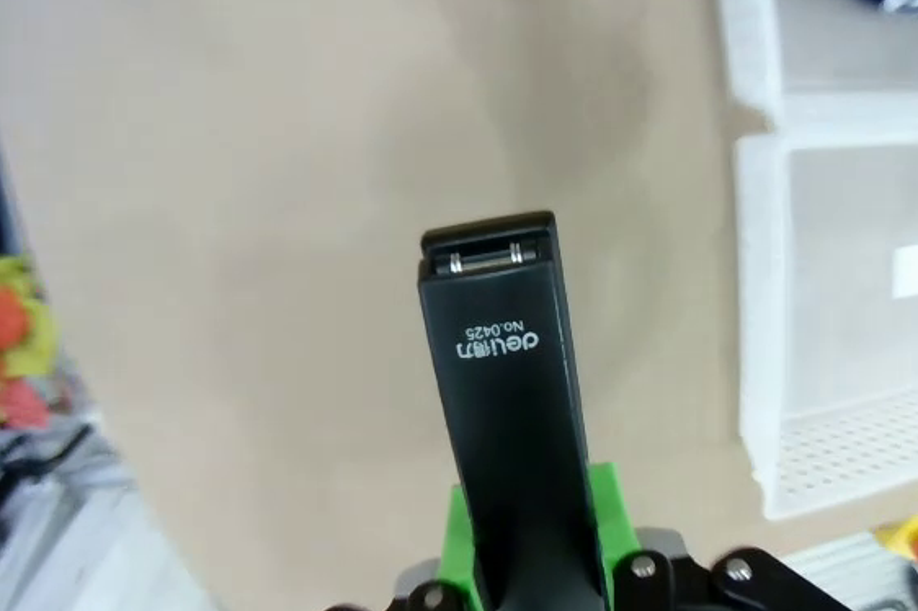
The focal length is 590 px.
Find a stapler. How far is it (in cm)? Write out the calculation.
Location: (505, 414)
Edges: (457, 458), (586, 438)
Apparent size = √((586 - 457)² + (458 - 438)²) = 131 px
Actual size ≈ 2.7 cm
Depth = focal length × actual size / apparent size = 590 × 2.7 / 131 = 12.2 cm
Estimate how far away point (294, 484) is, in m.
0.38
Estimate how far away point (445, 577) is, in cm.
11.2
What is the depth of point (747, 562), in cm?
10.0
